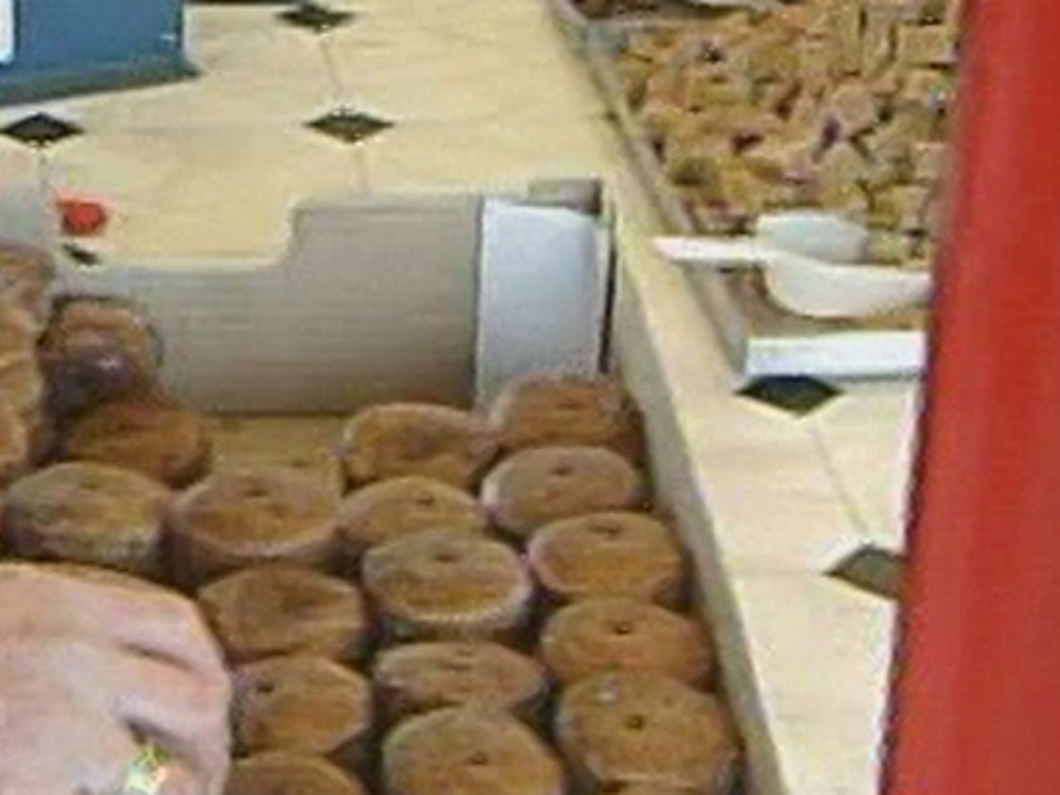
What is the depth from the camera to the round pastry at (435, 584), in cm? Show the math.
Edge pixels: (360, 584), (532, 584)
True size across the line of sight: about 7.7 cm
Apparent size = 532 - 360 = 172 px
Focal length: about 3130 px
Depth = focal length * true size / apparent size = 3130 * 7.7 / 172 = 140.1 cm
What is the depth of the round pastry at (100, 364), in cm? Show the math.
Edge pixels: (73, 296), (73, 418)
True size across the line of sight: about 6.3 cm
Apparent size = 418 - 296 = 122 px
Depth = focal length * true size / apparent size = 3130 * 6.3 / 122 = 161.6 cm
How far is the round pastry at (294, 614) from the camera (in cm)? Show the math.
Edge pixels: (207, 617), (366, 609)
True size across the line of sight: about 7.0 cm
Apparent size = sqrt((366 - 207)^2 + (617 - 609)^2) = 159 px
Depth = focal length * true size / apparent size = 3130 * 7.0 / 159 = 137.8 cm
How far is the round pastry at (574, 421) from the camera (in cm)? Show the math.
Edge pixels: (486, 410), (639, 417)
True size across the line of sight: about 7.6 cm
Apparent size = sqrt((639 - 486)^2 + (417 - 410)^2) = 153 px
Depth = focal length * true size / apparent size = 3130 * 7.6 / 153 = 155.5 cm
